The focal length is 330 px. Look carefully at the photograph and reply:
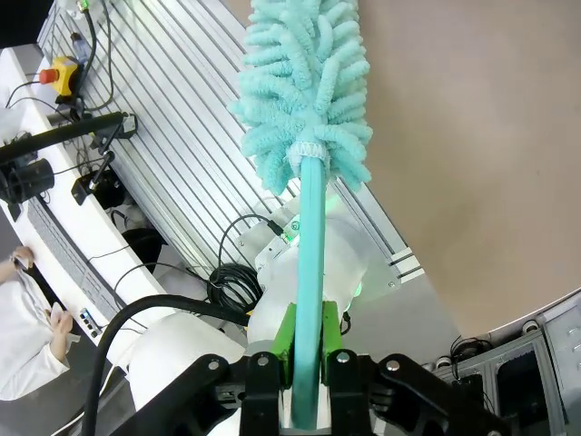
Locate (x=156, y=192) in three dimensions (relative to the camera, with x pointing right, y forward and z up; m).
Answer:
(-0.294, 0.740, 0.083)

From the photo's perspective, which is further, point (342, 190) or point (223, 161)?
point (223, 161)

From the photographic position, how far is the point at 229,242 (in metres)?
0.72

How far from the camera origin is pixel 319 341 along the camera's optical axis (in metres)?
0.11

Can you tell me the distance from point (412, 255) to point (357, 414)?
0.48m

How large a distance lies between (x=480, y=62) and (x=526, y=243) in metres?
0.21

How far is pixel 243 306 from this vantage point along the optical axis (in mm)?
742

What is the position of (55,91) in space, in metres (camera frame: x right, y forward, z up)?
(-0.579, 0.658, 0.349)

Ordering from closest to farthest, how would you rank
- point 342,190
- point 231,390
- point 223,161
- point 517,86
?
point 231,390, point 517,86, point 342,190, point 223,161

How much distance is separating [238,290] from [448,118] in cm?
57.1

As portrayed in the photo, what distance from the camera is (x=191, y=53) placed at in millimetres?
546

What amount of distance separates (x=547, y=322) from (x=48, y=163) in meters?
1.88

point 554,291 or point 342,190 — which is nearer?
point 554,291

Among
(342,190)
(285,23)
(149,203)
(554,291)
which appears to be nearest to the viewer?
(285,23)

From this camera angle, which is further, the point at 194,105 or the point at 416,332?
the point at 416,332

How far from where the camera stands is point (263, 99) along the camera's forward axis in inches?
5.23

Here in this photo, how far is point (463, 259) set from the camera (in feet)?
1.20

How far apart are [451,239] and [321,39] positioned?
0.31 meters

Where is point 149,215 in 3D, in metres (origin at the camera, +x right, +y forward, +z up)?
(-0.328, 0.778, 0.029)

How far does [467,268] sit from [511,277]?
0.06 meters

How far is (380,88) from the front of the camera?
325mm

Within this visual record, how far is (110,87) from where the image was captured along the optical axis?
2.143 ft

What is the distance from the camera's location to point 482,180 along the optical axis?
0.32 m
